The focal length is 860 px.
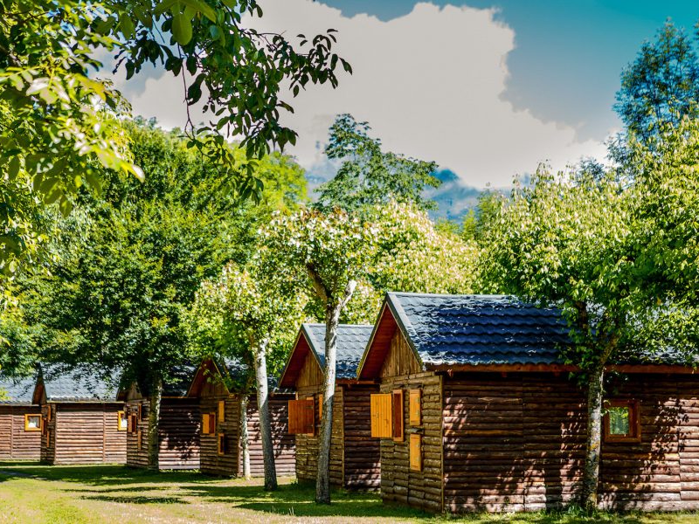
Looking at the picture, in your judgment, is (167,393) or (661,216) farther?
(167,393)

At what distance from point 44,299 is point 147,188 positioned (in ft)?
24.9

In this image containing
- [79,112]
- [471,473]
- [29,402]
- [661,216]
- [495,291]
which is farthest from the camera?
[29,402]

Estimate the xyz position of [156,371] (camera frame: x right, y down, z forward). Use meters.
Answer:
(-8.15, 4.64, 36.40)

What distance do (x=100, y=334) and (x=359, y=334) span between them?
45.9 ft

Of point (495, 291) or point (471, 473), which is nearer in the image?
point (471, 473)

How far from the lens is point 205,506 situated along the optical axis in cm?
2118

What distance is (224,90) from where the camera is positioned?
8.58 metres

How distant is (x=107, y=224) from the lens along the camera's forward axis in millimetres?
37353

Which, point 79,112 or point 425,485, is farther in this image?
point 425,485

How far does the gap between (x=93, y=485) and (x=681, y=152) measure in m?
22.8

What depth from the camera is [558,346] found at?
19.2 m

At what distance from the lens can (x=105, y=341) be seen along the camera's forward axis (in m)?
35.8

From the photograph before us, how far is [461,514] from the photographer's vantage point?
18.2m

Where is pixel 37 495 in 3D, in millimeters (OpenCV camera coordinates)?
(-8258, 6179, 22715)

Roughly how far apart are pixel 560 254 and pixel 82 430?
107 ft

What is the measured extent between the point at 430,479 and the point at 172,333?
63.5ft

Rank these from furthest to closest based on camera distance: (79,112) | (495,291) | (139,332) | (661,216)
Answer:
(139,332), (495,291), (661,216), (79,112)

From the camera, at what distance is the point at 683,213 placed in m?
14.0

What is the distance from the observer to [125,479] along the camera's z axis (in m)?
32.7

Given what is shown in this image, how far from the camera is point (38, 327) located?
120ft

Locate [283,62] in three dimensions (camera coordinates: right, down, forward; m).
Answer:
(-0.71, -2.13, 9.21)

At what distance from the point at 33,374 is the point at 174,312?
14329 millimetres
